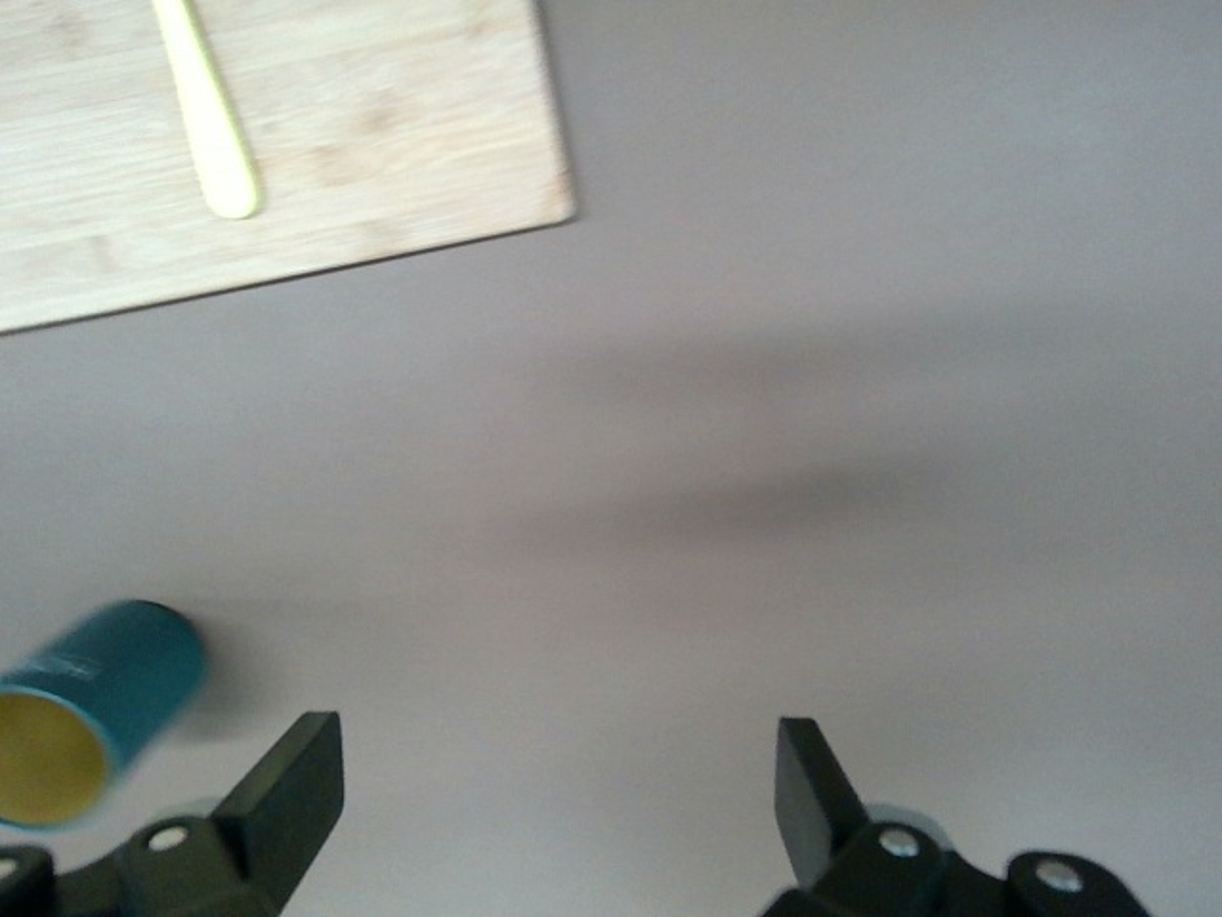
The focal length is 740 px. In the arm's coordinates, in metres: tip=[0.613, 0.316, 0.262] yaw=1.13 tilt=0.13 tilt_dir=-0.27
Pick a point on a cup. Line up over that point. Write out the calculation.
Cup: pixel (96, 696)
Going straight down, the gripper lands at: (581, 455)
Gap right in the image ≈ -0.238 m
Gap up in the image ≈ -0.097 m
Image right, in the arm's axes = (cos(yaw), sin(yaw)) = (cos(1.13), sin(1.13)) = (0.427, 0.904)
Image up, in the arm's axes = (-sin(yaw), cos(yaw)) = (-0.904, 0.427)
Move = gap right × image right + gap up × image up = -0.238 × (0.427, 0.904) + (-0.097) × (-0.904, 0.427) = (-0.014, -0.257) m
Target = tip + move = (0.613, 0.316) + (-0.014, -0.257) = (0.599, 0.059) m
Distance to move = √((-0.014)² + (-0.257)²) = 0.257 m
Lined up to begin with (within 0.02 m)? 0.257 ≥ 0.02, so no
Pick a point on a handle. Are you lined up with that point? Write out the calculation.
Handle: pixel (214, 132)
Going straight down, the gripper lands at: (581, 455)
Gap right in the image ≈ -0.174 m
Gap up in the image ≈ 0.169 m
Image right, in the arm's axes = (cos(yaw), sin(yaw)) = (cos(1.13), sin(1.13)) = (0.427, 0.904)
Image up, in the arm's axes = (-sin(yaw), cos(yaw)) = (-0.904, 0.427)
Move = gap right × image right + gap up × image up = -0.174 × (0.427, 0.904) + 0.169 × (-0.904, 0.427) = (-0.227, -0.085) m
Target = tip + move = (0.613, 0.316) + (-0.227, -0.085) = (0.386, 0.231) m
Distance to move = √((-0.227)² + (-0.085)²) = 0.242 m
Lined up (within 0.02 m)? 0.242 ≥ 0.02, so no
